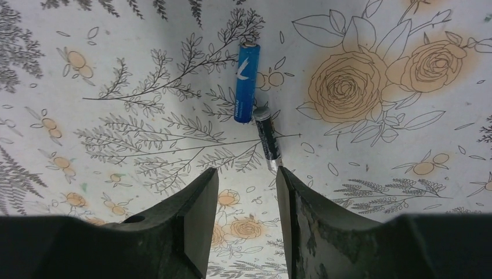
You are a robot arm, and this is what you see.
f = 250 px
How long is a straight line from the fingertips to the dark battery near (x=261, y=114) (inches)? Just the number.
Answer:
1.4
How long is a straight line from the fingertips to the blue battery near (x=248, y=58) (inches)? Just the number.
Answer:
2.6
